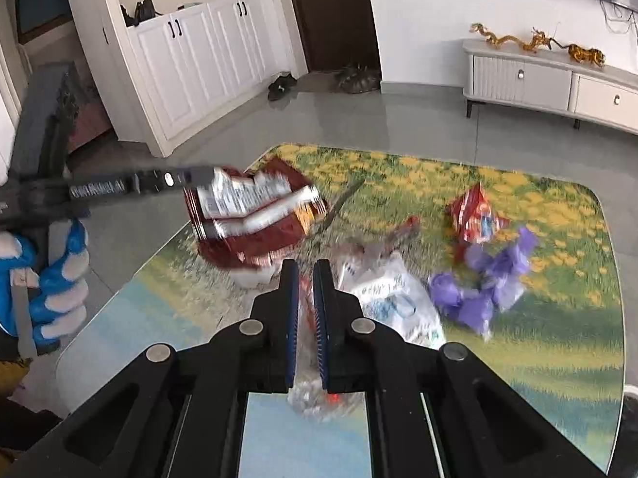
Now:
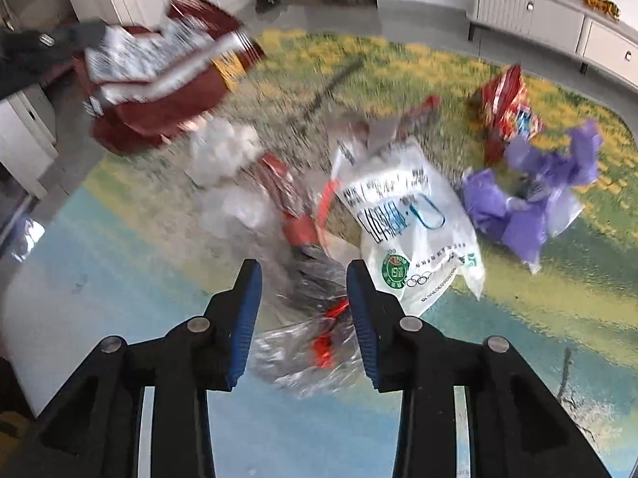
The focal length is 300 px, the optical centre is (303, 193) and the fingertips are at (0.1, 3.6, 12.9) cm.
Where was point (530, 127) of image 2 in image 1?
[493, 227]
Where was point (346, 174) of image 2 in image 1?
[348, 284]
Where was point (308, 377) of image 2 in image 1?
[325, 408]
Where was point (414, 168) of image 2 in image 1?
[395, 275]
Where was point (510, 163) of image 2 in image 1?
[467, 264]
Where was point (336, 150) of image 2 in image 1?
[341, 267]
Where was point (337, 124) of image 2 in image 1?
[342, 249]
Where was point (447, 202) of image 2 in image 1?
[420, 296]
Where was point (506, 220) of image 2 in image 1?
[459, 307]
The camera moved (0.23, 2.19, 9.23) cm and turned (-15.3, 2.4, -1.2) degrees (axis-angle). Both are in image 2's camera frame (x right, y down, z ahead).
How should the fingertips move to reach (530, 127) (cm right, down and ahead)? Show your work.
In image 1: (493, 227)
Lens distortion: too large to triangulate
Depth ≈ 19.5 cm
Right of the camera ≈ 19.2 cm
Down from the camera ≈ -5.6 cm
Offset = (right, down, depth) - fingertips = (19.2, -5.6, 19.5) - (0.1, 3.6, 12.9) = (19.1, -9.2, 6.6) cm
Is that point where the fingertips would close? no
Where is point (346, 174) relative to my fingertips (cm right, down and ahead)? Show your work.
In image 1: (348, 284)
Lens distortion: too large to triangulate
Depth ≈ 17.4 cm
Right of the camera = (x - centre x) * depth / focal length = (346 - 303) * 17.4 / 300 = 2.5 cm
Down from the camera = (y - centre y) * depth / focal length = (174 - 193) * 17.4 / 300 = -1.1 cm
Offset = (right, down, depth) - fingertips = (2.5, -1.1, 17.4) - (0.1, 3.6, 12.9) = (2.4, -4.7, 4.5) cm
Is that point where the fingertips would close? no
